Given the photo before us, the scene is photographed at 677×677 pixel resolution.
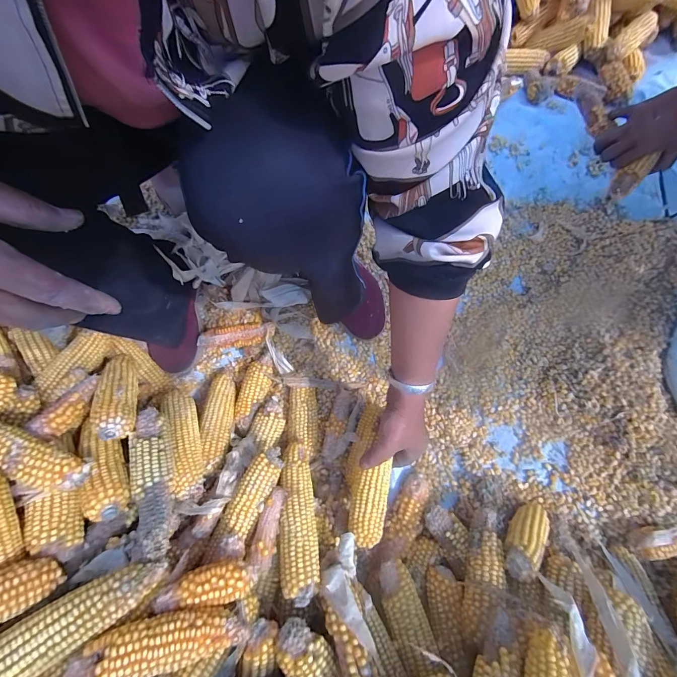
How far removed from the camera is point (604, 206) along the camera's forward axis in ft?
2.27

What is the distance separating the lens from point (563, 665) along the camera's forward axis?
0.30 meters

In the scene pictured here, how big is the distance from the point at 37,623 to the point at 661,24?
4.853ft

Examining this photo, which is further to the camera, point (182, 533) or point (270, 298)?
point (270, 298)

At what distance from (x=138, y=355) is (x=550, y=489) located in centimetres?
73.0

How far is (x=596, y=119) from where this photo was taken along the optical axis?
1.818 feet

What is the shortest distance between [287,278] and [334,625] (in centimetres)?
51.0

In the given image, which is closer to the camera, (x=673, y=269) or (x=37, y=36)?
(x=37, y=36)

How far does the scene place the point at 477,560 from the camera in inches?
17.06

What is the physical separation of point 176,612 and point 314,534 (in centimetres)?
16.4

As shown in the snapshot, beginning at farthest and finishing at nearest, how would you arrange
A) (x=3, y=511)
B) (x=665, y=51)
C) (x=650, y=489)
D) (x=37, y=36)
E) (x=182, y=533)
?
(x=665, y=51) > (x=650, y=489) > (x=182, y=533) > (x=3, y=511) > (x=37, y=36)

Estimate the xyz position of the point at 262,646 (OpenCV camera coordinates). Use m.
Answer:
(-0.079, 0.322, 0.351)

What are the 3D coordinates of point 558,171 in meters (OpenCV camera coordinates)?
(0.479, -0.364, 0.730)

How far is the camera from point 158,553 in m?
0.35

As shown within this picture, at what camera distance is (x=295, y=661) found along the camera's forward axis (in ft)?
1.10

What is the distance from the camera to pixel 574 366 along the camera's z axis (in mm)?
568

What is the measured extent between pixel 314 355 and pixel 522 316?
0.39 metres

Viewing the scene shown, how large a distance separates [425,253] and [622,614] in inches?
16.83

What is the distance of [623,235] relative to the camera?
0.65m

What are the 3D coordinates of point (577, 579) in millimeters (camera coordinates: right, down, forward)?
(283, 286, 399)

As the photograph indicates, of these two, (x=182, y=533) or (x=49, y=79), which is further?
(x=182, y=533)

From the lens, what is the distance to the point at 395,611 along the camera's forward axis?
416mm

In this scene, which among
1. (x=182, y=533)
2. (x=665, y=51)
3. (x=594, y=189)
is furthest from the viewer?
(x=665, y=51)
